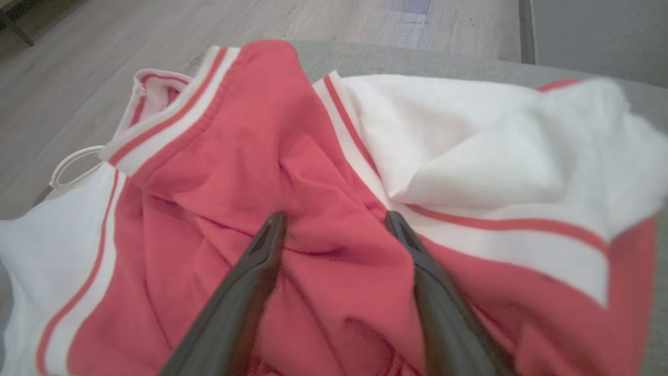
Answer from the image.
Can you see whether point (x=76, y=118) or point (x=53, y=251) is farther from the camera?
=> point (x=76, y=118)
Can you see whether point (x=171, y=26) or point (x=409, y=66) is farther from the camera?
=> point (x=171, y=26)
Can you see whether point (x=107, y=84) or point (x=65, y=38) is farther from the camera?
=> point (x=65, y=38)
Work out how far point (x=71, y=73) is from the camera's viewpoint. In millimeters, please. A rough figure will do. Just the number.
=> 851
